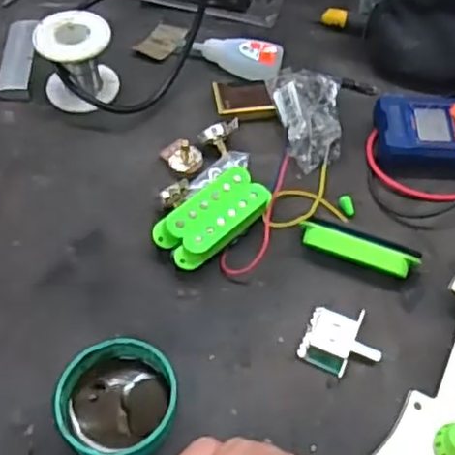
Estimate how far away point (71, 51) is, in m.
0.46
